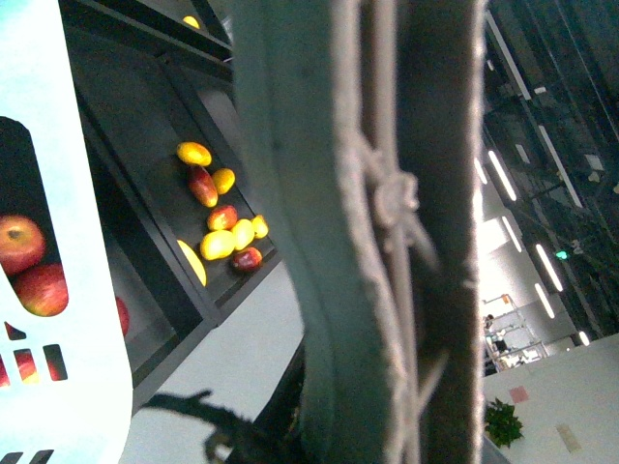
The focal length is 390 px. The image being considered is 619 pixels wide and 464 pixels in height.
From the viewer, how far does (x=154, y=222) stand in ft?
2.112

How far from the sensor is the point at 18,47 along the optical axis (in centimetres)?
18.1

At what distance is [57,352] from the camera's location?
21.8 centimetres

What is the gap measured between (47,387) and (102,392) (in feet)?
0.113

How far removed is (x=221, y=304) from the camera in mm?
753

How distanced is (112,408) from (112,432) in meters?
0.013

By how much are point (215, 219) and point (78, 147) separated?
0.728 m

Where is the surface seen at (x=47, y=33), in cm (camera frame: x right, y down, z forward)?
(-12.4, -9.7, 18.1)

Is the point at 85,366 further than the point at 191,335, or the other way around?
the point at 191,335

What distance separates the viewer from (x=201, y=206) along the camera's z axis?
2.968 feet

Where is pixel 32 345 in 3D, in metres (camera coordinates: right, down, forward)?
(-0.154, 0.060, 0.212)

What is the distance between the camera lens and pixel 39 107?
186 millimetres

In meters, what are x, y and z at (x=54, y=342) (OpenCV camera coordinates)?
(-0.140, 0.058, 0.211)

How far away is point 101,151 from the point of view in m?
0.601

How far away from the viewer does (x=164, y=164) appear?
2.807ft

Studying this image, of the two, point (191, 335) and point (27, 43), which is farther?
point (191, 335)

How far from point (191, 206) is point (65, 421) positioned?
0.691 metres

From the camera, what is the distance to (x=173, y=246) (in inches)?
25.81

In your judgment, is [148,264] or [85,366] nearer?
[85,366]

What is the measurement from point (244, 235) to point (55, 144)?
74.6cm

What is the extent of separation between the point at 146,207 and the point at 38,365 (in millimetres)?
452
